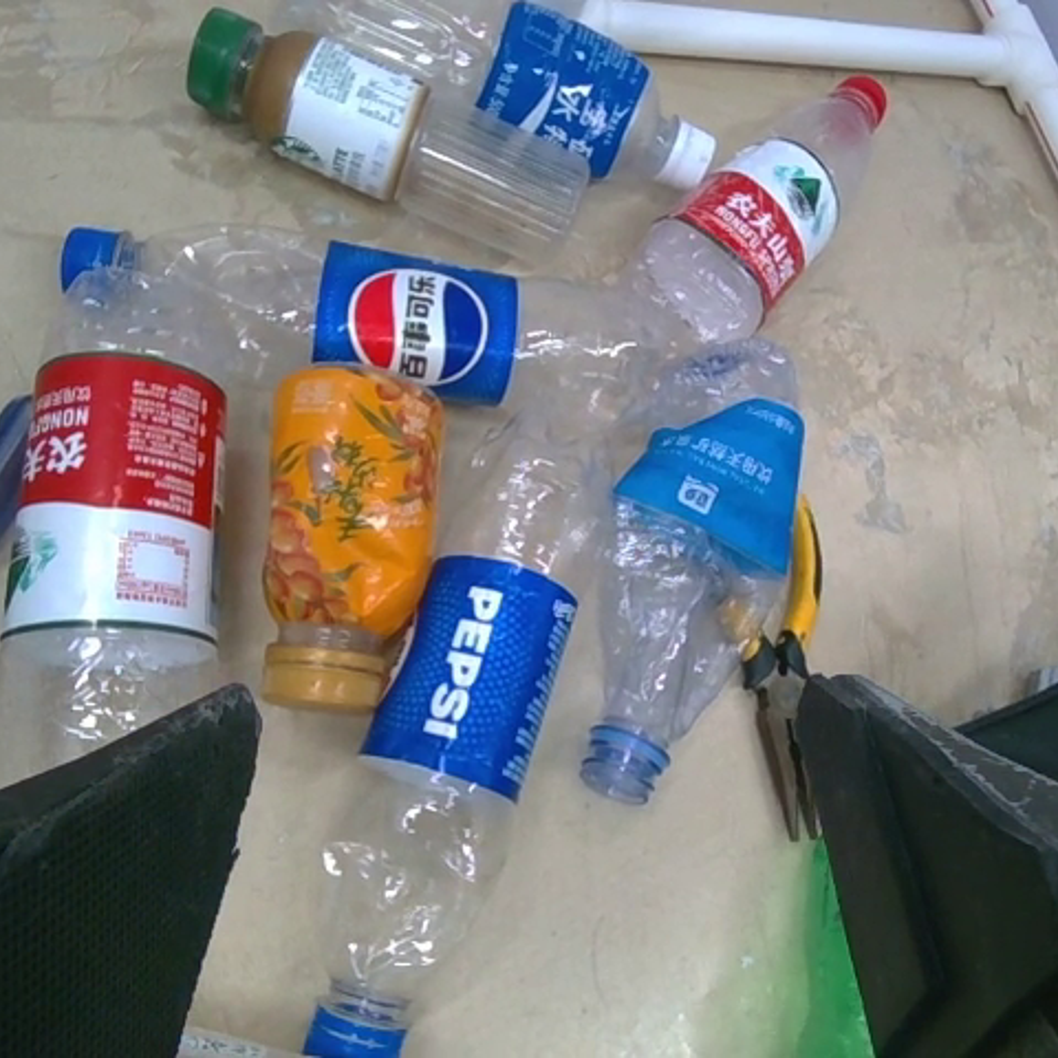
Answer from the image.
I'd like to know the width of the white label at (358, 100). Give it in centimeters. 5.0 cm
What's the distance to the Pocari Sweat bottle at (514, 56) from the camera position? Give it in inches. 16.6 in
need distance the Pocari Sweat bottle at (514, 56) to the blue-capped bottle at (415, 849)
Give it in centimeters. 33.6 cm
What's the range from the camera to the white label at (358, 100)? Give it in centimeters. 39.0 cm
